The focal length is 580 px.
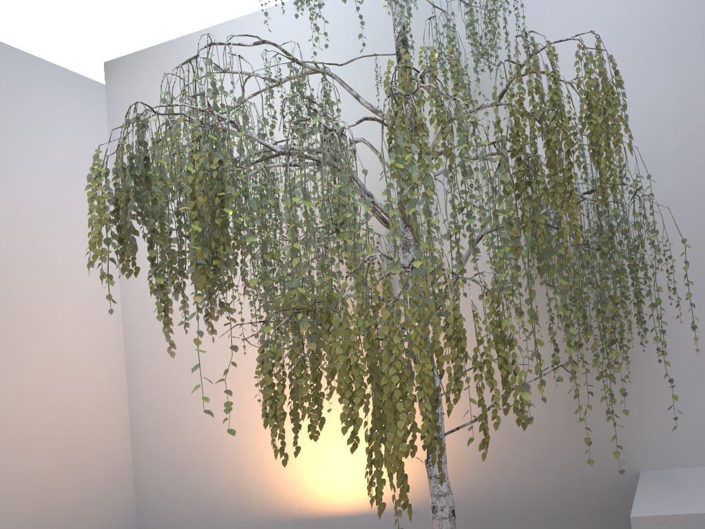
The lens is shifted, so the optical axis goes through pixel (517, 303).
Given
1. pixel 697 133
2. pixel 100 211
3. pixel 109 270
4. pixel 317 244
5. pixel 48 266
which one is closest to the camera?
pixel 100 211

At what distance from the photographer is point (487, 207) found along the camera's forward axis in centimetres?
314

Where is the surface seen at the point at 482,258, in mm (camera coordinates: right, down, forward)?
(-181, -244, 3141)

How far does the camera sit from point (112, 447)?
362 cm

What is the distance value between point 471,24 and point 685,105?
1124 mm

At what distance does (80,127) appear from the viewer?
3.69 m

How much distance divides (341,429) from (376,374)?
221mm

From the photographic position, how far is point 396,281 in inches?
129

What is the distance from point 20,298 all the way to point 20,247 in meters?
0.29

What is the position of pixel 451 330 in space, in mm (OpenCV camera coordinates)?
(-168, 70, 1529)

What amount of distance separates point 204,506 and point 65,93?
2.74m

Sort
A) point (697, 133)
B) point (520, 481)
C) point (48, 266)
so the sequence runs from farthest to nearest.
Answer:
1. point (48, 266)
2. point (520, 481)
3. point (697, 133)

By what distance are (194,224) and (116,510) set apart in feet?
9.21

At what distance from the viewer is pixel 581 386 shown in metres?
2.97

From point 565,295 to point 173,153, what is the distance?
154cm

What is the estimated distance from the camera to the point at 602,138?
1814 millimetres

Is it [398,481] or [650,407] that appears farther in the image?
[650,407]

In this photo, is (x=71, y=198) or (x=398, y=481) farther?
(x=71, y=198)

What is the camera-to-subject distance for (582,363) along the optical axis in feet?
9.77

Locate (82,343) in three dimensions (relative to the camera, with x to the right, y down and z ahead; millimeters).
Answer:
(-2633, 242, 3530)

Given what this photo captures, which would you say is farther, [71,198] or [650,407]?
[71,198]

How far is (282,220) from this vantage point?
2.08m

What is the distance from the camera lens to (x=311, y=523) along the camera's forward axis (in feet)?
11.1
